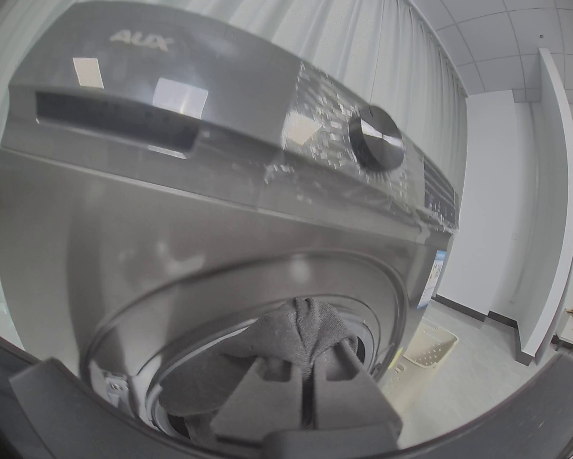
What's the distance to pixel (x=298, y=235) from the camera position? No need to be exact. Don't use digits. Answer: Five inches.
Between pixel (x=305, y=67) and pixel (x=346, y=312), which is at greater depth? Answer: Pixel (x=346, y=312).
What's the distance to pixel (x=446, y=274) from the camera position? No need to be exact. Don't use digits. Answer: Sixty-eight inches.
